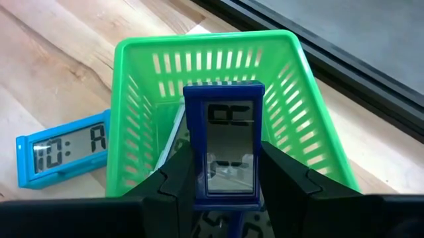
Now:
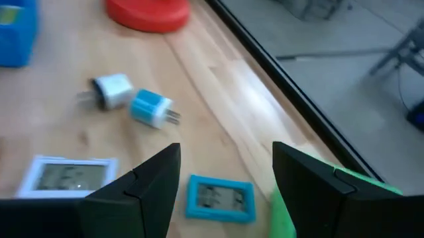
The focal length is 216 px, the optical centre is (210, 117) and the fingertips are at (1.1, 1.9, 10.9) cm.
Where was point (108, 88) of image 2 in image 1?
out of view
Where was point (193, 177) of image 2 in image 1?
[22, 139]
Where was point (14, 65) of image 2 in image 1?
out of view
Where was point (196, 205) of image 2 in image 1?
[36, 171]
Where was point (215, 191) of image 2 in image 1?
[61, 141]
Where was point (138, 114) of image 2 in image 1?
out of view
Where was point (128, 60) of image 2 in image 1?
out of view
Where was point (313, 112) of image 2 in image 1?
out of view
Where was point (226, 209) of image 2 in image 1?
[82, 157]
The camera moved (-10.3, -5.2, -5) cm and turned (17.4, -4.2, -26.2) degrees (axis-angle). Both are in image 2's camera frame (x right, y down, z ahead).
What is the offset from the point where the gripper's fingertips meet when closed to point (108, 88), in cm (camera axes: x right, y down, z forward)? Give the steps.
Match in image 1: out of view, so can't triangulate
Depth ≈ 21.7 cm
Right of the camera ≈ -10.4 cm
Down from the camera ≈ -2.9 cm
From the fingertips = (right, down, depth) - fingertips = (-10.4, -2.9, 21.7) - (1.1, 1.9, 10.9) = (-11.5, -4.8, 10.8) cm
Is that point where the fingertips would close? no
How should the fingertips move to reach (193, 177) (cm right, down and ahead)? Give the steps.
Match in image 1: (22, 139)
Lens distortion: small
Corrected for the turn = (22, 139) rotated by (-17.4, 4.2, 26.2) degrees = (40, 122)
Shift in x = 40 - 193 = -153 px
Pixels from centre = 40 - 210 = -170 px
Depth = (focal length × move right - pixels from centre × move ahead) / shift = (216 × (-10.3) - (-170) × (-5)) / (-153) = (-2224.8 - 850) / (-153) = -3074.8 / (-153) = 20.1 cm
Right of the camera = (x - centre x) × depth / focal length = (193 - 210) × 20.1 / 216 = -1.6 cm
Down from the camera = (y - centre y) × depth / focal length = (177 - 117) × 20.1 / 216 = 5.6 cm
From the fingertips = (right, down, depth) - fingertips = (-1.6, 5.6, 20.1) - (1.1, 1.9, 10.9) = (-2.7, 3.7, 9.2) cm
Is that point where the fingertips would close? no
